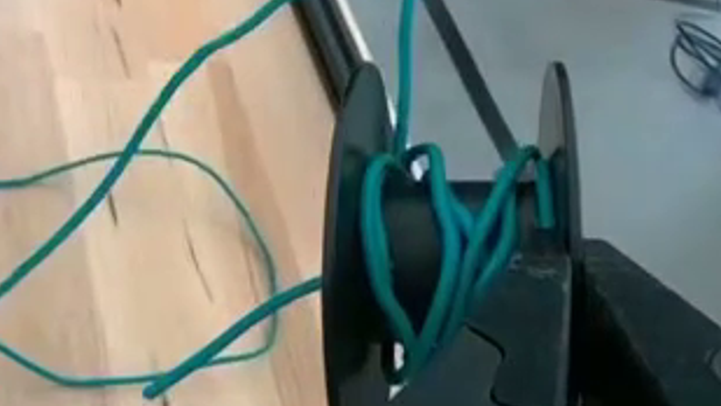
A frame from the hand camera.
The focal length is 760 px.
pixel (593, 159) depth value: 182 cm
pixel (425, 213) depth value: 13 cm
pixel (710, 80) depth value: 235 cm
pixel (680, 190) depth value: 191 cm
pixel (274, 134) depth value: 41 cm
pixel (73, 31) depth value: 40 cm
